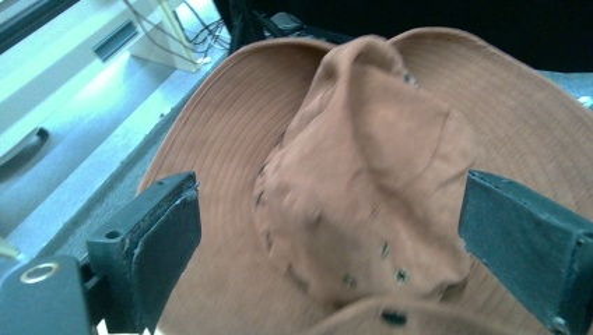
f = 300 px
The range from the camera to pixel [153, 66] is 1.7m.
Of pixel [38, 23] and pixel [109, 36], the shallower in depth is pixel [38, 23].
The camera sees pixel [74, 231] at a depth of 1.3m.
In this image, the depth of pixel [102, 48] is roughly 1.2m.
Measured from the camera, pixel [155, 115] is 1.5m away.
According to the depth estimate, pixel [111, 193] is 1.3m from the camera.
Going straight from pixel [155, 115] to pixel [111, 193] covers 0.4m.
